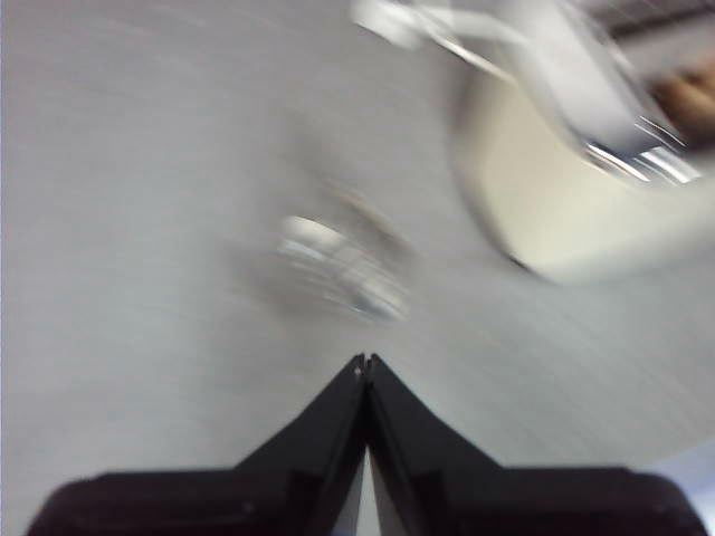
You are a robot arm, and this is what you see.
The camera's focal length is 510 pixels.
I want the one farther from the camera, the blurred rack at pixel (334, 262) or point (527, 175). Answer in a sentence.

Of the blurred rack at pixel (334, 262) and point (527, 175), the one farther from the camera is the blurred rack at pixel (334, 262).

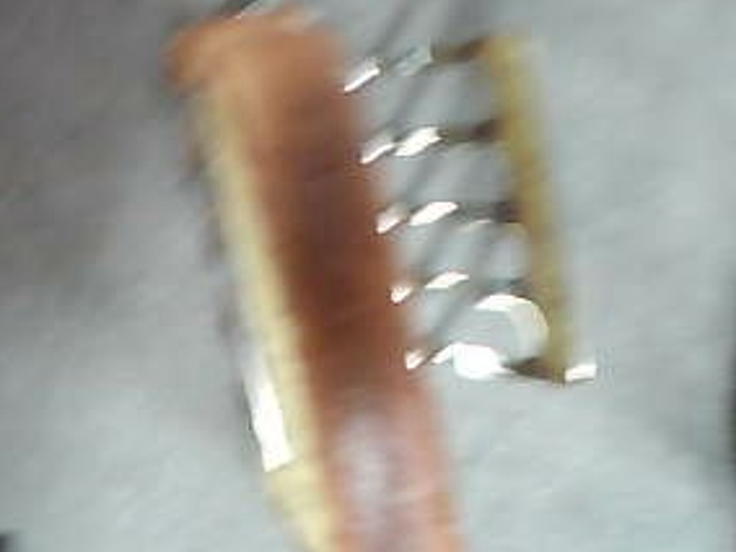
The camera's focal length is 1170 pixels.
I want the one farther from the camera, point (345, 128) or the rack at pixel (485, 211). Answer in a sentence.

Of point (345, 128) and the rack at pixel (485, 211), the one farther from the camera is the rack at pixel (485, 211).

